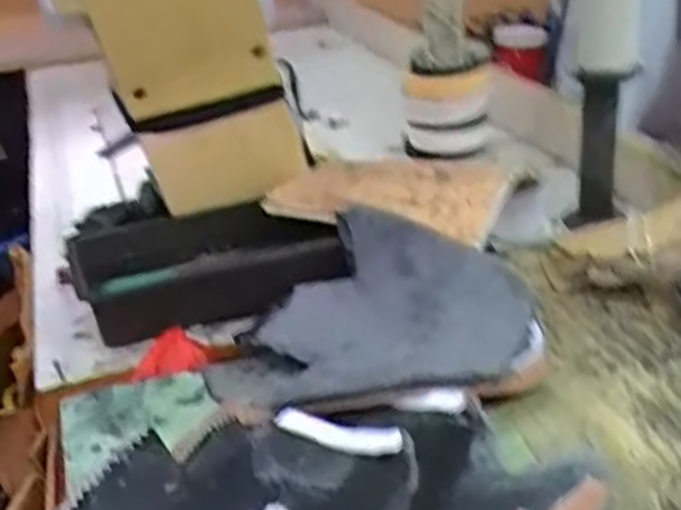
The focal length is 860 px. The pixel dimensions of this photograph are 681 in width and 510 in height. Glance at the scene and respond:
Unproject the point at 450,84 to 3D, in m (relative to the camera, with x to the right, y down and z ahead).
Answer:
(0.113, -0.175, 0.876)

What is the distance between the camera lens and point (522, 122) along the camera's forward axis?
911 millimetres

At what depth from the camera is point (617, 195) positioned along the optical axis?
76.8 cm

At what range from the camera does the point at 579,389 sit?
1.910 feet

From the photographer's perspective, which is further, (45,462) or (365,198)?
(365,198)

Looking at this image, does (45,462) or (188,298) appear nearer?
(45,462)

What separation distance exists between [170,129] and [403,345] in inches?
12.29

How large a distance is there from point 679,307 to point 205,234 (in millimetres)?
407

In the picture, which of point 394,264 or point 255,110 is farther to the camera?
point 255,110

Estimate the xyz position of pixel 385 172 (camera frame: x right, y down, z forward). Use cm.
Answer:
(4.0, -7.2, 75.0)

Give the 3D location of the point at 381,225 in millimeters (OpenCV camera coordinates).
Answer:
(32, -23, 671)

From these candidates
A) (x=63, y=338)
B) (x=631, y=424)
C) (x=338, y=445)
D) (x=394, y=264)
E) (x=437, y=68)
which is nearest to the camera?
(x=338, y=445)

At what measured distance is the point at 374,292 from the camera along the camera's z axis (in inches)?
25.64

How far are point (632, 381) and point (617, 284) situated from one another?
0.116m

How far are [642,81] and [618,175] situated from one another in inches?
20.65

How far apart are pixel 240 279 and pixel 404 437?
26.9cm

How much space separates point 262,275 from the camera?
684 millimetres

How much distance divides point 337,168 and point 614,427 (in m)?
0.379

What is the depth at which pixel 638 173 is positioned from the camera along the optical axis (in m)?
0.759

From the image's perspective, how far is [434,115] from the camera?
0.889 meters

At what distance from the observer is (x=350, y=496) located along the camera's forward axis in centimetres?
42.8

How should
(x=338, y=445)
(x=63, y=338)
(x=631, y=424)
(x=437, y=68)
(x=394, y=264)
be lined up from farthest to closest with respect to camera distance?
(x=437, y=68) → (x=63, y=338) → (x=394, y=264) → (x=631, y=424) → (x=338, y=445)

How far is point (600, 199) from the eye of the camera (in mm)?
783
